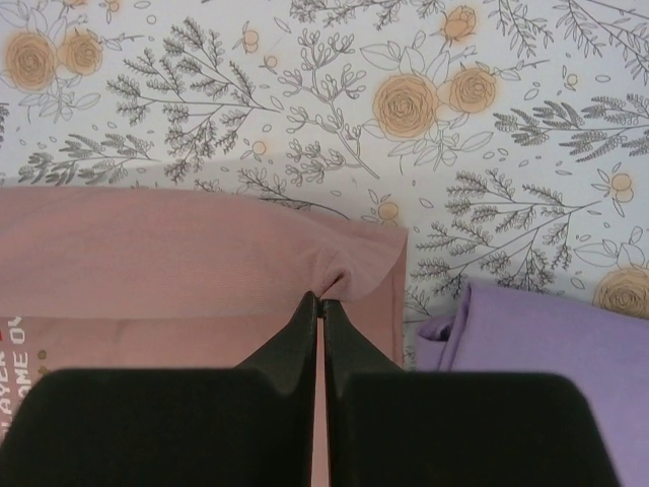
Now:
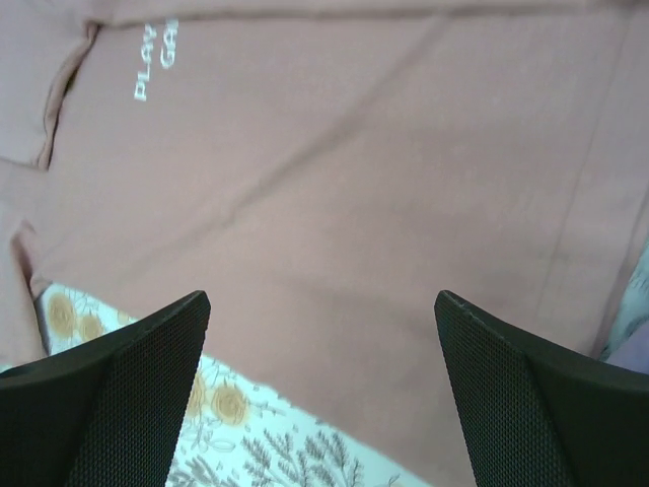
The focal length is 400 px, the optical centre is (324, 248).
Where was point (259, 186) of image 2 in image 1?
hidden
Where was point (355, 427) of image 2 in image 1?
out of view
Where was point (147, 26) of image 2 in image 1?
out of view
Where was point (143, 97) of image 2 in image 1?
out of view
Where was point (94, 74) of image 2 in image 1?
out of view
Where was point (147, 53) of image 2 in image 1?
out of view
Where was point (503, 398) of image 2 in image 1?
on the gripper
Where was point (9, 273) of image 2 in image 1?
out of view
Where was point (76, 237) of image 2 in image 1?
out of view
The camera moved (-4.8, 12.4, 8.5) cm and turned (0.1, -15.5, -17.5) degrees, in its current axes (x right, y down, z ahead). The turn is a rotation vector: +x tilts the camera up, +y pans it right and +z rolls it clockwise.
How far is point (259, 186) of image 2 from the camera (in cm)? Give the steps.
In image 1: hidden, so can't triangulate
Estimated depth ≈ 25.0 cm
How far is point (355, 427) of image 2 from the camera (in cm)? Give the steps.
In image 1: out of view, so can't triangulate
Estimated depth ≈ 23.1 cm
